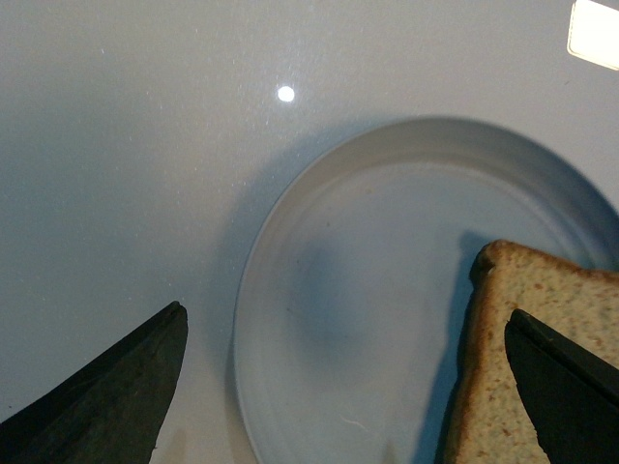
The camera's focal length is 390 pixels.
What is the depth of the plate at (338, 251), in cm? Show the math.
Physical size ≈ 18.9 cm
Edges: (249, 441), (531, 142)
Size in pixels = √((531 - 249)² + (441 - 142)²) = 411 px
Distance = focal length × physical size / size in pixels = 390 × 18.9 / 411 = 17.9 cm
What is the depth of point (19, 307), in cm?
16.4
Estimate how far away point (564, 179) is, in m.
0.193
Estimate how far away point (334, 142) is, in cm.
19.8
